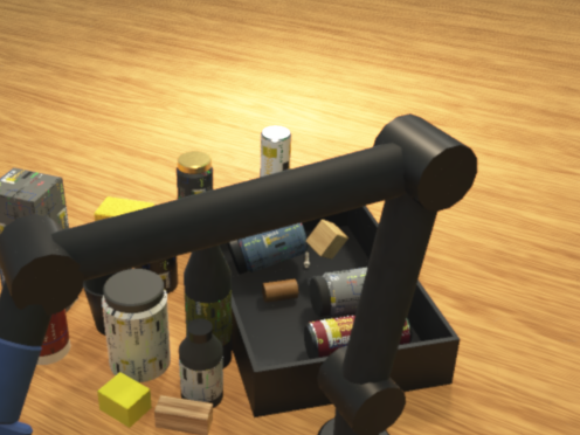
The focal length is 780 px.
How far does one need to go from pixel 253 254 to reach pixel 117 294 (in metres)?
0.264

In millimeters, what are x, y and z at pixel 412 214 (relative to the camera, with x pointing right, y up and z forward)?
(111, 3, 722)

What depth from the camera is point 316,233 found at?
3.813 ft

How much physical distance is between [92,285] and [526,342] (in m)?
0.600

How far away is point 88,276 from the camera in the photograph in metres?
0.692

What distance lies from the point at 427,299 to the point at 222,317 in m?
0.273

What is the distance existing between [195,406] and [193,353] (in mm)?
64

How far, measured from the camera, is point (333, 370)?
0.841 meters

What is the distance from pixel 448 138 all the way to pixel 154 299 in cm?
42.6

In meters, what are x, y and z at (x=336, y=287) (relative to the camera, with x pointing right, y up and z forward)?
(0.063, -0.096, 1.086)

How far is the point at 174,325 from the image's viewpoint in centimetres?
109.5

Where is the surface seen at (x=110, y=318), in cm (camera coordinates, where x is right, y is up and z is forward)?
(-22.0, -12.4, 94.5)

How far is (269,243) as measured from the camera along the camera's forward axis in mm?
1154

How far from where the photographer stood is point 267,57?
1978 mm

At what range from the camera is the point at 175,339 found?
1.070 meters

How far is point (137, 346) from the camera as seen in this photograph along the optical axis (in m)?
0.958

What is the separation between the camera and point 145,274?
0.979 m
